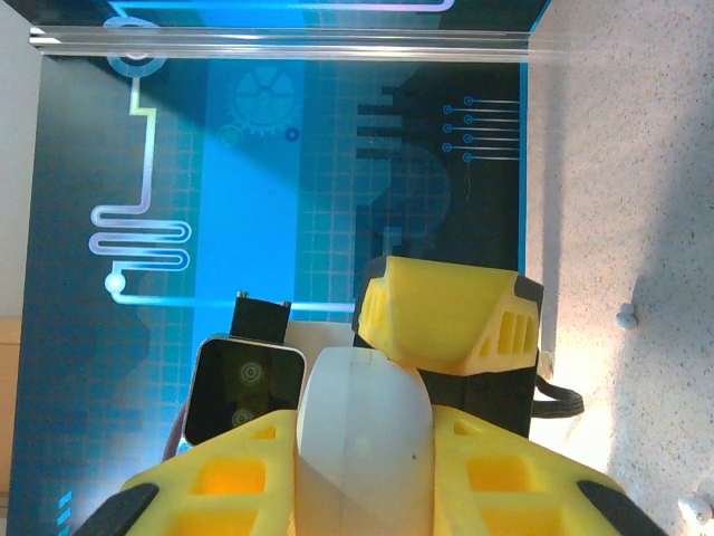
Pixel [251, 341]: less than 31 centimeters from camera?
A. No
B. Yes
B
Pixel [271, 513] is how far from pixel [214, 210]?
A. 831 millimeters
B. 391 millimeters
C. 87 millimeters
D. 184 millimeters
A
